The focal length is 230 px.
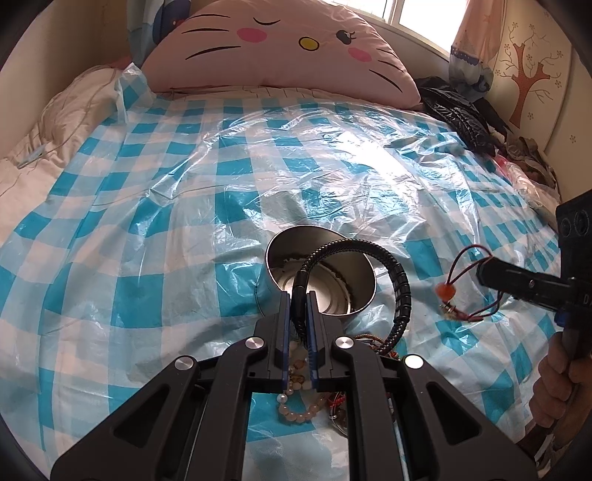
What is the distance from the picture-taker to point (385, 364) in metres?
0.072

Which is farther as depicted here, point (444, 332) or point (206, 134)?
point (206, 134)

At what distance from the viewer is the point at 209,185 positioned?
29.2cm

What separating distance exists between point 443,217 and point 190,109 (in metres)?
0.668

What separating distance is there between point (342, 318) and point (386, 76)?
90.9 centimetres

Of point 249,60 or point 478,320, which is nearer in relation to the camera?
point 478,320

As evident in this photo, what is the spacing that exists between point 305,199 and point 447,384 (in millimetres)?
268

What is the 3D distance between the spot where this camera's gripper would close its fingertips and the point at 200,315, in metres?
0.097

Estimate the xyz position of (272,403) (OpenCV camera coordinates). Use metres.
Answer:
(-0.016, 0.122, 0.140)

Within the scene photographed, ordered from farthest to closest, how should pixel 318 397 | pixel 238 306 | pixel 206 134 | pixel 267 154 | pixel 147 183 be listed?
pixel 206 134 → pixel 267 154 → pixel 147 183 → pixel 238 306 → pixel 318 397

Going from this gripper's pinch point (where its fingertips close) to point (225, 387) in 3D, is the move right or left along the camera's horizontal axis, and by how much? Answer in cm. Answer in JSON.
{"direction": "left", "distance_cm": 2.0}

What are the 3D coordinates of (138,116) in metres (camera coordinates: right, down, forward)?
(-0.403, -0.325, 0.424)

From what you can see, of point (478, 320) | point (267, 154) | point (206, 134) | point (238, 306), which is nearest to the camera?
point (238, 306)

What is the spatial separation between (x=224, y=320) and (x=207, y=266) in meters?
0.057

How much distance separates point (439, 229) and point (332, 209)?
170mm

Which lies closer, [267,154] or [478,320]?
[478,320]

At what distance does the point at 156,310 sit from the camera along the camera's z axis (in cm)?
17.4

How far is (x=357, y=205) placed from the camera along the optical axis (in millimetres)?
313

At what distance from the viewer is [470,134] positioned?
64.9 centimetres

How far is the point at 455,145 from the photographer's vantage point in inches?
23.42

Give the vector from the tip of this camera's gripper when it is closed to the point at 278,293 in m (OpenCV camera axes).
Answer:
(-0.010, 0.002, 0.028)

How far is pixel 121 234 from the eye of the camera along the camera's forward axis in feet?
0.671

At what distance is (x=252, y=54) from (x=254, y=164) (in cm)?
53.1

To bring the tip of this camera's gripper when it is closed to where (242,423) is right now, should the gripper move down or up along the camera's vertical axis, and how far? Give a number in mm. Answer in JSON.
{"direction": "down", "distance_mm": 16}

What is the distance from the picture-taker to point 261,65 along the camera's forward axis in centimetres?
59.3

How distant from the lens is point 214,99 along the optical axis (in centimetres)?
58.0

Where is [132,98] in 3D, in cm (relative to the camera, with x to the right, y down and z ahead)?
(-42.8, -37.9, 40.0)
